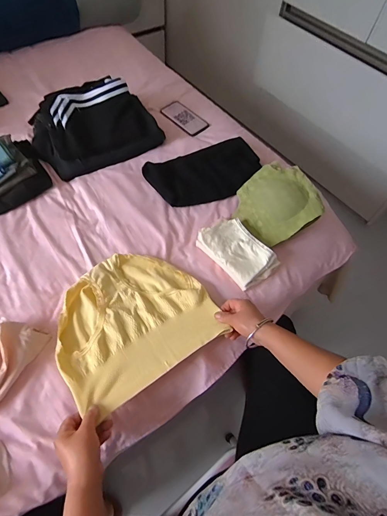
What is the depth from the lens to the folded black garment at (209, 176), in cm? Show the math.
Edges: (152, 187), (259, 158)
Physical size across the line of sight ≈ 30.5 cm
Size in the image = √((259 - 152)² + (187 - 158)²) = 111 px
Focal length ≈ 310 px
Distance from the camera = focal length · physical size / size in the image = 310 · 30.5 / 111 = 85.2 cm
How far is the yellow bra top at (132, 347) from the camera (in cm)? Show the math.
Edges: (60, 373), (196, 279)
Physical size across the line of sight ≈ 33.8 cm
Size in the image = √((196 - 60)² + (373 - 279)²) = 165 px
Distance from the camera = focal length · physical size / size in the image = 310 · 33.8 / 165 = 63.5 cm
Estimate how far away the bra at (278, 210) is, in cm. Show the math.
Edges: (248, 231), (307, 177)
Physical size across the line of sight ≈ 19.8 cm
Size in the image = √((307 - 248)² + (231 - 177)²) = 80 px
Distance from the camera = focal length · physical size / size in the image = 310 · 19.8 / 80 = 76.7 cm
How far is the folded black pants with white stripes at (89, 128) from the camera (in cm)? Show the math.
Edges: (32, 147), (144, 107)
Physical size across the line of sight ≈ 33.2 cm
Size in the image = √((144 - 32)² + (147 - 107)²) = 119 px
Distance from the camera = focal length · physical size / size in the image = 310 · 33.2 / 119 = 86.5 cm
